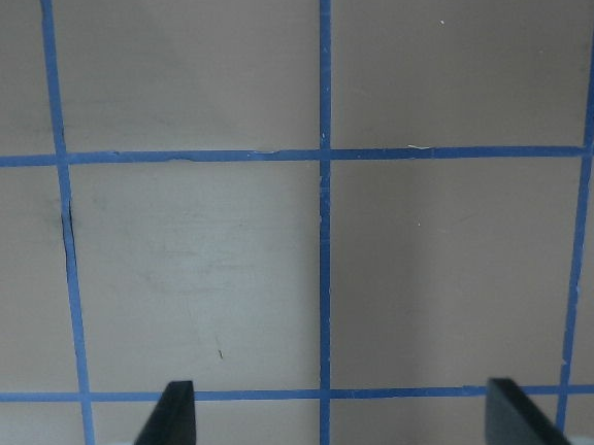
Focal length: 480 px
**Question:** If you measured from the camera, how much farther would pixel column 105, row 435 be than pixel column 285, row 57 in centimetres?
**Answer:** Around 7.1 cm

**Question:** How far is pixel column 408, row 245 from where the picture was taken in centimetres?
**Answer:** Around 45.4 cm

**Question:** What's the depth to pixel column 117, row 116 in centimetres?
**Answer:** Around 43.2 cm

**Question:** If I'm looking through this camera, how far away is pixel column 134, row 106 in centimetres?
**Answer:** Around 43.1 cm

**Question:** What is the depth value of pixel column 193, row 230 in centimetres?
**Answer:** Around 45.2 cm

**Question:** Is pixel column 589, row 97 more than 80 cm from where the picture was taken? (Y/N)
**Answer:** N

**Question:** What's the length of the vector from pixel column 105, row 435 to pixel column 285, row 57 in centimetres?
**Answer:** Around 41.6 cm

